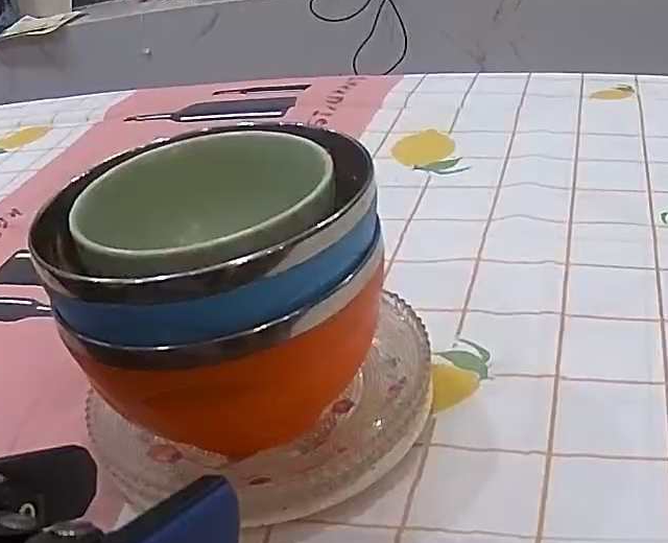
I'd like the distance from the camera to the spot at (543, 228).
45.0 cm
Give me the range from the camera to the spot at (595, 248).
42.2 cm
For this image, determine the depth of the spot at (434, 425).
32.2 cm
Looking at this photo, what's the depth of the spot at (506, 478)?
28.8 cm
